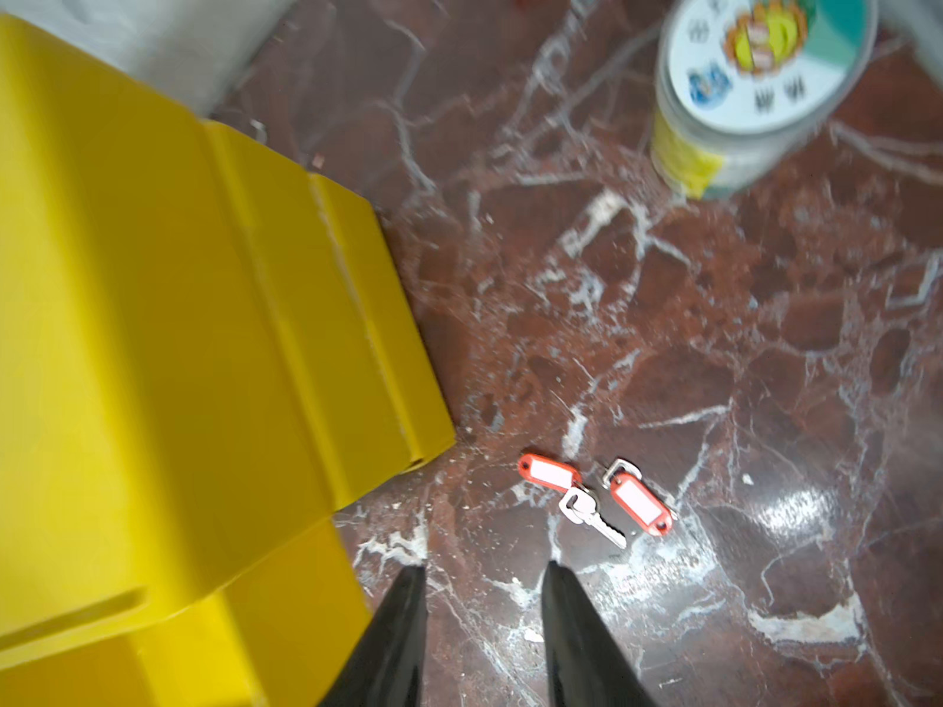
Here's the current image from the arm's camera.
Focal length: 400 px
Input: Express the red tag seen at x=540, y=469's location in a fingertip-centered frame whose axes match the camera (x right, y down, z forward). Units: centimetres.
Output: [4.4, 3.2, 21.3]
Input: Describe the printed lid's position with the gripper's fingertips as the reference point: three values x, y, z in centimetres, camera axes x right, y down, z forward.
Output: [12.5, -17.7, 8.4]
